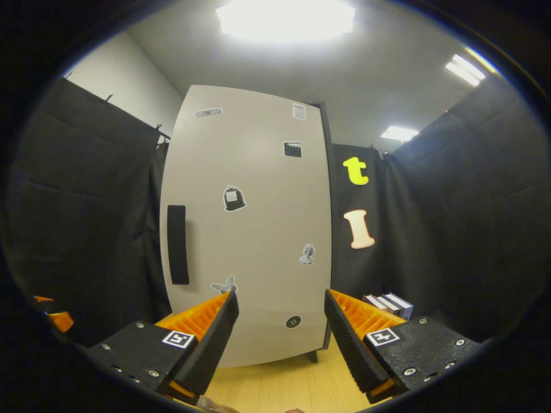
* **door position in the image:** (250, 229)
